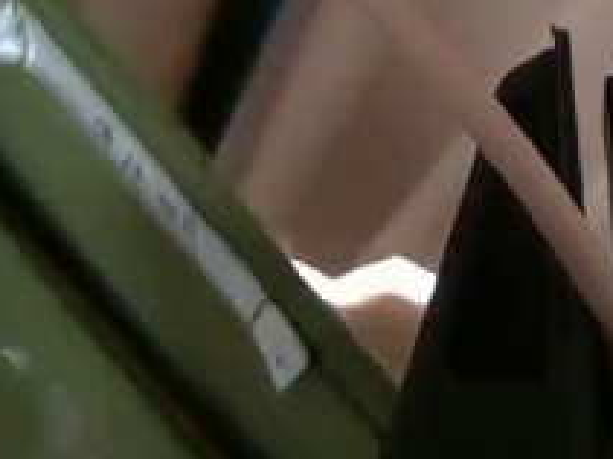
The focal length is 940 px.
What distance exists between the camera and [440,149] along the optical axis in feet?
3.02

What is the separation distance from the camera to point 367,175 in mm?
982

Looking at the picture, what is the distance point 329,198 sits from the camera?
1038 mm

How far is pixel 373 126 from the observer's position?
88.9 cm
